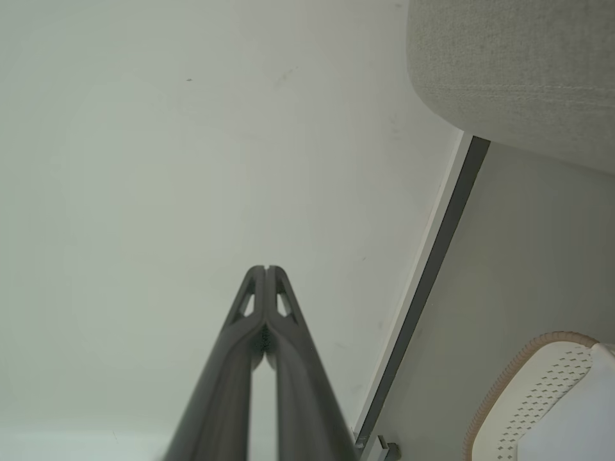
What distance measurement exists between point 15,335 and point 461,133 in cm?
111.8

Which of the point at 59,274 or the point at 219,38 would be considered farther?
the point at 59,274

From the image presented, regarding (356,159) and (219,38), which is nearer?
(219,38)

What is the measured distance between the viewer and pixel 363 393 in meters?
0.920

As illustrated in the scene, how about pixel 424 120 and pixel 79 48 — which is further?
pixel 424 120

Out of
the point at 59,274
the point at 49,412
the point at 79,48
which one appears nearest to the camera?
the point at 79,48

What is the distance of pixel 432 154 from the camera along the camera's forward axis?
2.179ft

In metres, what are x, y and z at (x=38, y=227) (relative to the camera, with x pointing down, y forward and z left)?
(-0.009, 0.581, 0.560)

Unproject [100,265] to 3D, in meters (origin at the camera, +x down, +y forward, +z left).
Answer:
(0.076, 0.637, 0.460)

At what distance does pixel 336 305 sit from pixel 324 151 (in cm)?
37.4

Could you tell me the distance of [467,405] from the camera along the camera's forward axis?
2.181 ft

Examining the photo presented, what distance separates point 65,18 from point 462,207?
2.676 feet

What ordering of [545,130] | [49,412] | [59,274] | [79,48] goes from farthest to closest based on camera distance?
[49,412] → [59,274] → [79,48] → [545,130]

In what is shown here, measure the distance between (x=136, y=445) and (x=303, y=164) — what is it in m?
1.023

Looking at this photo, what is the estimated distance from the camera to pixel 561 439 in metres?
0.412

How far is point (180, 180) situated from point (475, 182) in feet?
2.036

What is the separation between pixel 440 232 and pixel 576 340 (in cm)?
41.1

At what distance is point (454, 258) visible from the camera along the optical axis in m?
0.765

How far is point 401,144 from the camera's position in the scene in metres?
0.645

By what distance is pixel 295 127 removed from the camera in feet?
1.964

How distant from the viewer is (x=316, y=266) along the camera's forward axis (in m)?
0.723

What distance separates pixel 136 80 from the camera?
1.713ft

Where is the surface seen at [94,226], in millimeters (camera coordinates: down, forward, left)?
(-10, 603, 445)
